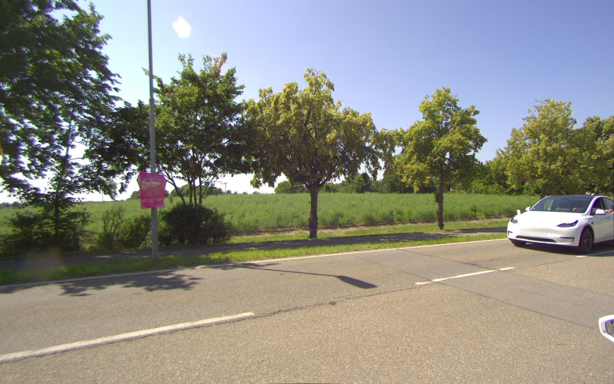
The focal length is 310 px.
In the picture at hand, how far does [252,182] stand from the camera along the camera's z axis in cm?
1764

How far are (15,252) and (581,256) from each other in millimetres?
16043

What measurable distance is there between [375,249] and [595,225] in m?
6.67

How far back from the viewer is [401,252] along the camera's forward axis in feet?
26.7

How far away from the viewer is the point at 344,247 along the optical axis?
345 inches

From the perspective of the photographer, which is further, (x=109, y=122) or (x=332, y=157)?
(x=332, y=157)

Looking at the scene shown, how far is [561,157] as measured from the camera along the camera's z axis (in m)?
21.9

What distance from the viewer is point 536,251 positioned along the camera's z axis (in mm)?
8707

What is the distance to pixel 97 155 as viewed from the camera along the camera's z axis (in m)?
12.9

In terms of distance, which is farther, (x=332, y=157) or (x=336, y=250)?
(x=332, y=157)

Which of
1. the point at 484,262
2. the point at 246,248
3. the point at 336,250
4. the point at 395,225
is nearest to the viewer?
the point at 484,262

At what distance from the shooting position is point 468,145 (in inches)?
680

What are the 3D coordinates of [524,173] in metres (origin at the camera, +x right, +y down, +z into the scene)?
(16.07, -1.48, 23.50)

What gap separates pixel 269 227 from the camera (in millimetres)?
22295

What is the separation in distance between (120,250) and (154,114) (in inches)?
187

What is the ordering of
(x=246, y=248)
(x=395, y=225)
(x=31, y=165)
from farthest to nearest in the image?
(x=395, y=225), (x=31, y=165), (x=246, y=248)

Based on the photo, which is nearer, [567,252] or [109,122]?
[567,252]

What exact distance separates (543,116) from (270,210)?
2120 centimetres

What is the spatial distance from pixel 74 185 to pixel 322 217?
15.9m

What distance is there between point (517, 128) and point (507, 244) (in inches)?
750

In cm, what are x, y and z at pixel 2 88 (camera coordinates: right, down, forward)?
(-1047, -348, 1073)

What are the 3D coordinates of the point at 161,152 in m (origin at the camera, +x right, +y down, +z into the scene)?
(-6.11, -1.68, 13.05)

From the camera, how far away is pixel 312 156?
14433mm
